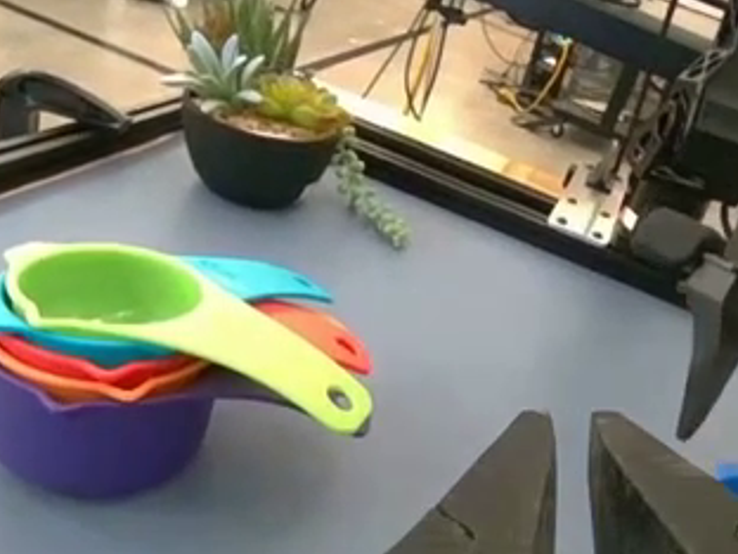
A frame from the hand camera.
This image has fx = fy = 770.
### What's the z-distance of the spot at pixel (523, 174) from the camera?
I'd say 67.9 centimetres.

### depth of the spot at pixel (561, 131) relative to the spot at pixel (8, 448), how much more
The gap is 331.3 centimetres.

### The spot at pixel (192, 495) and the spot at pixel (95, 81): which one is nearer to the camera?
Pretty sure it's the spot at pixel (192, 495).

